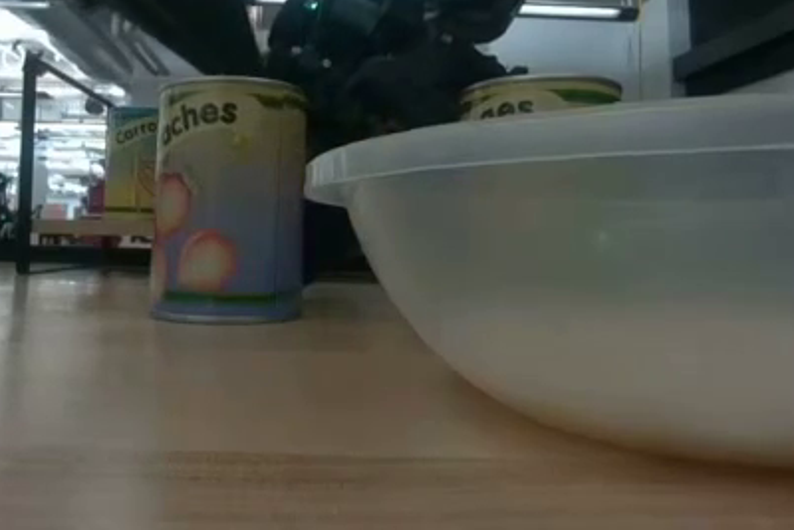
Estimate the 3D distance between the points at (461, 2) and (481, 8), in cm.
1.3
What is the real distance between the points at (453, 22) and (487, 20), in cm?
2.5
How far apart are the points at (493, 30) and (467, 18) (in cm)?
3.3
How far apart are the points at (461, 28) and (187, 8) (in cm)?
23.0
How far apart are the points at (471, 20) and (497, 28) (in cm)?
3.1
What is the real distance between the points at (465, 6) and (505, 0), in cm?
2.4
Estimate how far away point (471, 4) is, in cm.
40.4
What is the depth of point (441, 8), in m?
0.420
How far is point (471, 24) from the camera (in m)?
0.414
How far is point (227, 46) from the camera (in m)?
0.263
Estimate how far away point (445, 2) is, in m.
0.407
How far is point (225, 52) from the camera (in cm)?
26.3
